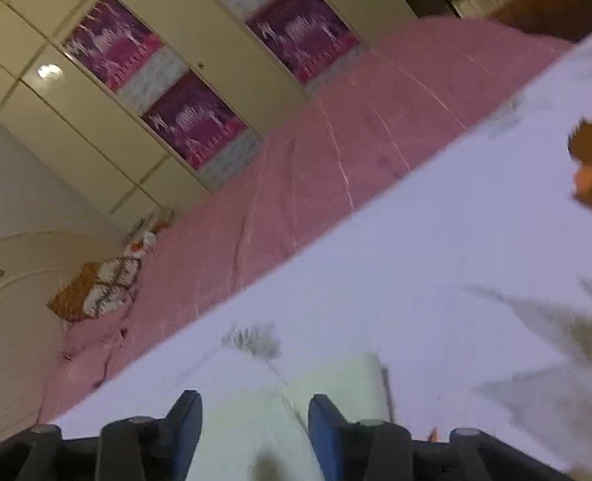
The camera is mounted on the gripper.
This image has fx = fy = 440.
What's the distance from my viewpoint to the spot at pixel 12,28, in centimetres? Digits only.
193.6
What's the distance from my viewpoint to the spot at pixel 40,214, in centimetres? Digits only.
204.6
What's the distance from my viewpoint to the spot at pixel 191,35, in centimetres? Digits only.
214.4
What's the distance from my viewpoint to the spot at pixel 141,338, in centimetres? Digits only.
127.6
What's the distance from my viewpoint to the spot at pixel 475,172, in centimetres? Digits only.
24.4
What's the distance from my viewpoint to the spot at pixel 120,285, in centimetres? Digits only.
177.4
